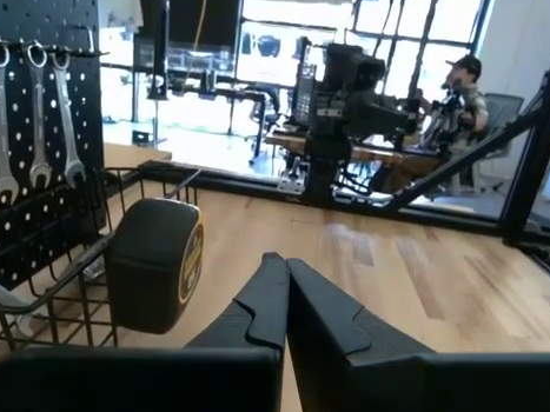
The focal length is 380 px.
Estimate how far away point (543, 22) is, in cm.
296.8
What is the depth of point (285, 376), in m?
0.286
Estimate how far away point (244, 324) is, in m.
0.066
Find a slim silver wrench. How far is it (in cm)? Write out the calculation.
Position in the image: (37, 57)
Edges: (34, 41), (41, 175)
Size in pixels = sqrt((41 - 34)^2 + (175 - 41)^2) = 134 px
Real size: about 11.8 cm
Depth = focal length * real size / size in pixels = 380 * 11.8 / 134 = 33.5 cm
